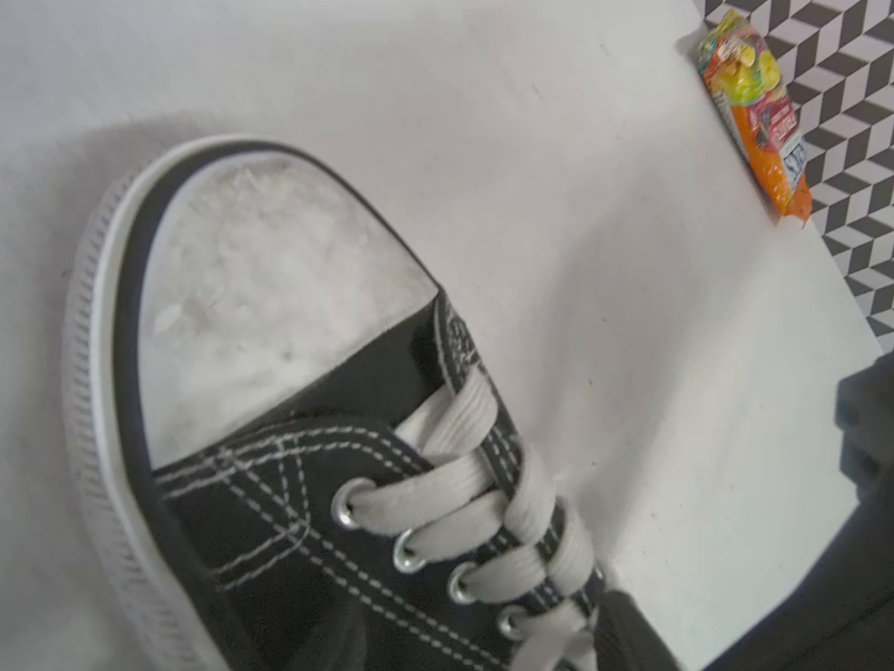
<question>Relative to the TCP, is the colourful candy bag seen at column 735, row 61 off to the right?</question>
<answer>yes</answer>
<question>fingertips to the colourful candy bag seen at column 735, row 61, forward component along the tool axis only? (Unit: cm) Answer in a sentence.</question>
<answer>Moving straight along its axis, the tool tip reaches the level of the colourful candy bag seen at column 735, row 61 after 36.4 cm.</answer>
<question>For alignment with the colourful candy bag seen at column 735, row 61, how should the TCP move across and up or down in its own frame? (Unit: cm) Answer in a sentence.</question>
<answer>The sideways and vertical offset from the gripper's axis to the colourful candy bag seen at column 735, row 61 is 21.9 cm to the right and 6.9 cm up.</answer>
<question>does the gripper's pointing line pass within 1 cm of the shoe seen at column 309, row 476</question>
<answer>no</answer>
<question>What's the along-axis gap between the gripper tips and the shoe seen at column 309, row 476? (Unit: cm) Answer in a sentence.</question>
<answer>The approach depth from the fingertips to the shoe seen at column 309, row 476 is about 1.1 cm.</answer>
